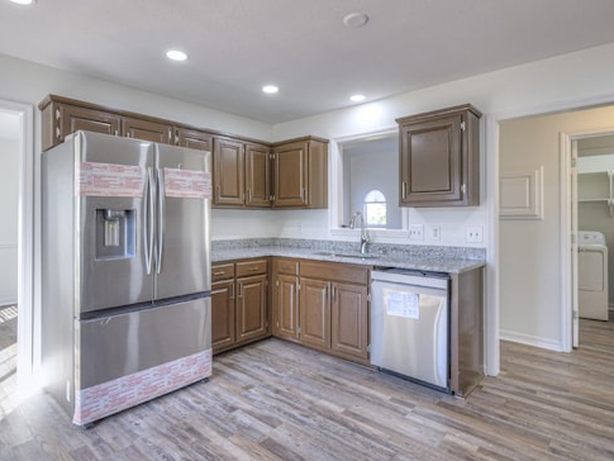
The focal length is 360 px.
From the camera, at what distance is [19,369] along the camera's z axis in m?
2.78

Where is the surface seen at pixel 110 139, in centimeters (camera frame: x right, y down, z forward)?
(-130, -60, 235)

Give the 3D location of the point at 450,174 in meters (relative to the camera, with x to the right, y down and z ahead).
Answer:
(1.18, -0.47, 2.99)

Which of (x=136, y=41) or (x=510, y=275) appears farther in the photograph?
(x=510, y=275)

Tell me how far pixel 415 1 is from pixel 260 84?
5.38 ft

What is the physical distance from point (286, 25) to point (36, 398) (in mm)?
3186

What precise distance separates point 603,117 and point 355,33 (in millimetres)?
2672

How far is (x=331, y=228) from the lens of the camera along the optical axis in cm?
418

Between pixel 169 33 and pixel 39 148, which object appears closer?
pixel 169 33

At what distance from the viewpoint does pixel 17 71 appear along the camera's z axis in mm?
2668

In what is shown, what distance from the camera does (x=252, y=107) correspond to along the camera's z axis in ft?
13.0

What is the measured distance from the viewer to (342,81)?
10.5ft

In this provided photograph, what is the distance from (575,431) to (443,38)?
2648mm

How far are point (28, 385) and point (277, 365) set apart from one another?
6.41ft

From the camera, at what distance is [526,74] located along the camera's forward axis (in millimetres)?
2863

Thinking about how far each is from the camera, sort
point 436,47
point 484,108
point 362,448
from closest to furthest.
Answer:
point 362,448 → point 436,47 → point 484,108

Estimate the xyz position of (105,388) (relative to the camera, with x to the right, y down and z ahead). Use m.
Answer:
(-1.32, 1.03, 2.37)

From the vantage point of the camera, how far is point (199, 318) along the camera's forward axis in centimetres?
288

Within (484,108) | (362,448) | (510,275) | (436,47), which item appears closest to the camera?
(362,448)

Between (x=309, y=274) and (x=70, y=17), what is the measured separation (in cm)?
265

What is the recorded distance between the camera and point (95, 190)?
2.28 meters

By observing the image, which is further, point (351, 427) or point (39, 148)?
point (39, 148)

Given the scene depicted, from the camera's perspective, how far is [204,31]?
7.57 ft
